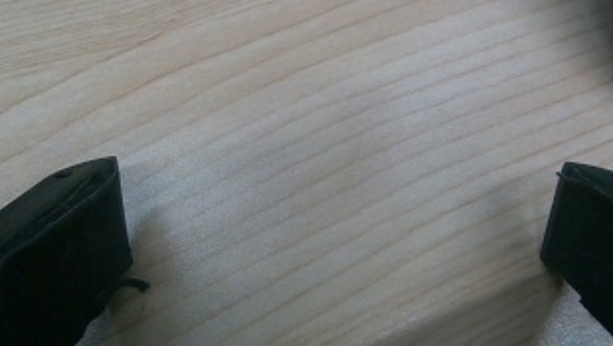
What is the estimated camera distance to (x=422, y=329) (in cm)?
9.4

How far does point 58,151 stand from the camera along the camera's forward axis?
10.7 cm

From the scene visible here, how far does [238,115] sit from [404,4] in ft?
0.201

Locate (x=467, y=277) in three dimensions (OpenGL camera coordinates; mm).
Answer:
(37, -24, -99)

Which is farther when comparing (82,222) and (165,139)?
(165,139)

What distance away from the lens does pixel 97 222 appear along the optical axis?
6.9 cm

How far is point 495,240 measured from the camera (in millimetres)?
102

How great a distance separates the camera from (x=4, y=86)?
0.113 meters

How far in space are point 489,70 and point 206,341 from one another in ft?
0.331

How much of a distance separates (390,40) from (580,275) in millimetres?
77

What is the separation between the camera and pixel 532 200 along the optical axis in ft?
0.349

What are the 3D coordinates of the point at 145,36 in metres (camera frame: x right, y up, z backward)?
(-0.046, 0.039, -0.121)

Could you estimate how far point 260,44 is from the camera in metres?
0.121

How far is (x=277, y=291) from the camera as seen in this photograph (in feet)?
0.315

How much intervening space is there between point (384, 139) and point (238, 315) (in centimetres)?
5.5

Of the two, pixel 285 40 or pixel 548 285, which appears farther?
pixel 285 40

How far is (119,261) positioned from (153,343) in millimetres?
22

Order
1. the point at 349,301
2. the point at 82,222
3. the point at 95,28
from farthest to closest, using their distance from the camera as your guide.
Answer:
1. the point at 95,28
2. the point at 349,301
3. the point at 82,222

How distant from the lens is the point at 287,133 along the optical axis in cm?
11.0

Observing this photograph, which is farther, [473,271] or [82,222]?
[473,271]

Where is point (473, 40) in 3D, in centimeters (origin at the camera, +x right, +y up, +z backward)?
(4.8, 3.8, -12.4)

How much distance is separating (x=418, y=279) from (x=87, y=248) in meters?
0.069

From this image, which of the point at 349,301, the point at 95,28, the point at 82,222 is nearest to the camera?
the point at 82,222
